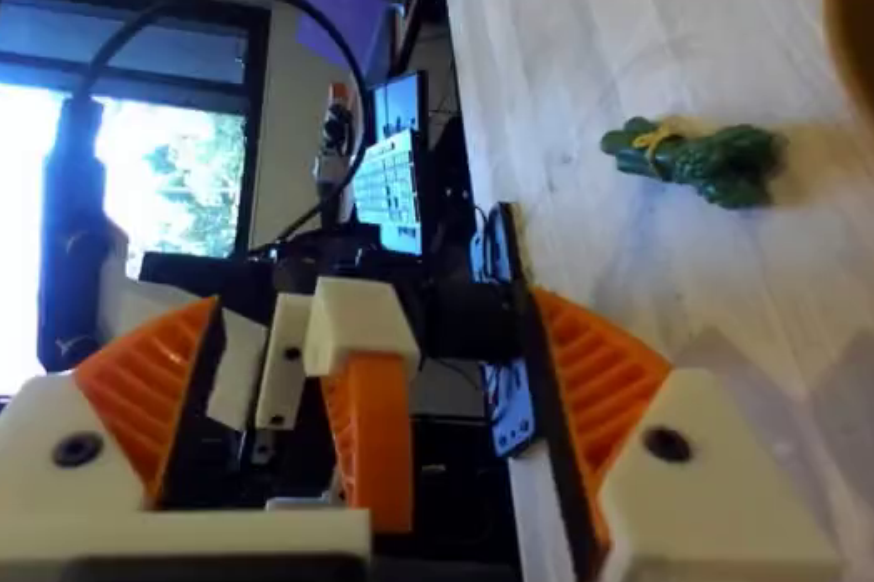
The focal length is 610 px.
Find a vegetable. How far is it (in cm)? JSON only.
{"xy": [689, 157], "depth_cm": 25.7}
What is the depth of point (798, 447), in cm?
22.6
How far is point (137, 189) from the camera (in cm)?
272.8
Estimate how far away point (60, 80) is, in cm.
271.4
